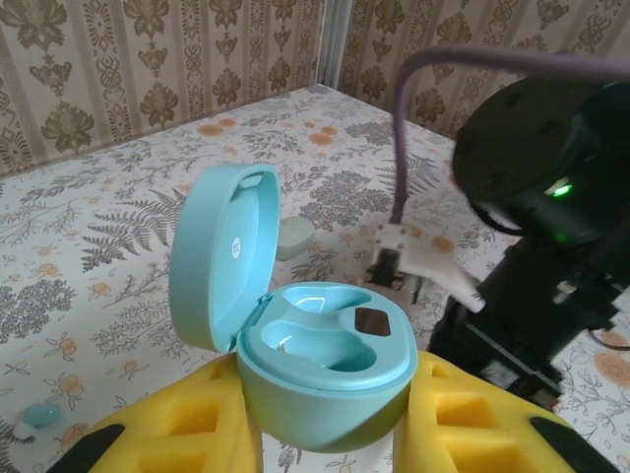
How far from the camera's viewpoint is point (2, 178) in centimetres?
48.2

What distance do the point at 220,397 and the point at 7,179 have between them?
0.536m

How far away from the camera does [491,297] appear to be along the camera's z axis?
0.222 m

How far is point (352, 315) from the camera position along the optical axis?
0.094m

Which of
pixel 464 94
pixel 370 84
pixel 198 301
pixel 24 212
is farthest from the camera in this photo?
pixel 370 84

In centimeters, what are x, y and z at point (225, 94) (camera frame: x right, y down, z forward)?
(-17.3, -26.7, 71.4)

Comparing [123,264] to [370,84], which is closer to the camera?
[123,264]

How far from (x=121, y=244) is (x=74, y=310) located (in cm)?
8.9

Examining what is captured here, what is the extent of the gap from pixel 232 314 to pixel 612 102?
154 mm

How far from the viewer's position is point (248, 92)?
0.754 m

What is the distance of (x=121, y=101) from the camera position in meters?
0.565

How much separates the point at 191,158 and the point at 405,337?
52.4 centimetres

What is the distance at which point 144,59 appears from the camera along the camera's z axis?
560mm

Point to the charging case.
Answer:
(326, 366)

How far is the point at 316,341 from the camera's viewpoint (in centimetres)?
8.6

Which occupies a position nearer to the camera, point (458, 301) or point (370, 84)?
point (458, 301)

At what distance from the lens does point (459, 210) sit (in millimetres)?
547

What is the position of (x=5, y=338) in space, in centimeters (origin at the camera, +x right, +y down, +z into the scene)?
(-25.4, 8.2, 30.8)
